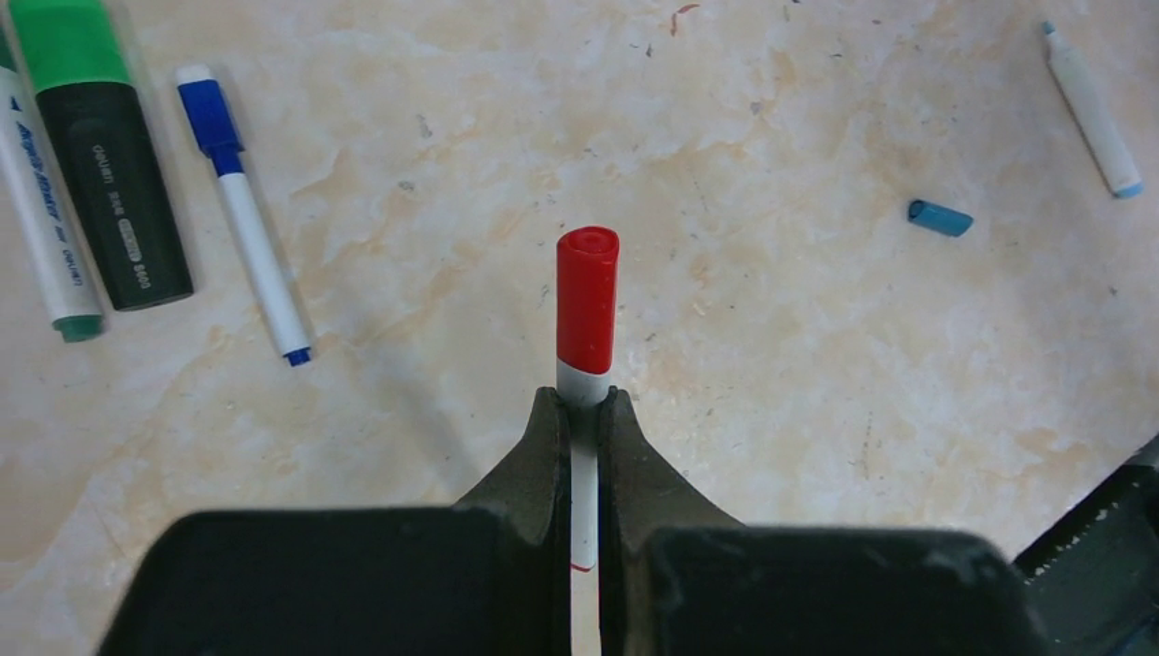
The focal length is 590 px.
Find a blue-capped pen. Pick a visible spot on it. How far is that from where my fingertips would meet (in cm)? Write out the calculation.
Where the fingertips would meet: at (589, 405), depth ≈ 14.9 cm
Blue-capped pen: at (252, 233), depth ≈ 20.7 cm
Ahead = object depth − fingertip depth = 20.7 − 14.9 = 5.8 cm
Right of the fingertips ≈ -11.9 cm
Down from the fingertips ≈ -5.3 cm
Distance = √(ahead² + right² + down²) = √(5.8² + (-11.9)² + (-5.3)²) = 14.3 cm
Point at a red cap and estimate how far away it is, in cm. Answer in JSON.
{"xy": [588, 299], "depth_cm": 11.7}
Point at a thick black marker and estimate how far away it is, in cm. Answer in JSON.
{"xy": [116, 192], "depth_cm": 19.2}
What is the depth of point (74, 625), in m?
0.190
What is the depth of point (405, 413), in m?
0.224
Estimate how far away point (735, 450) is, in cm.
26.2
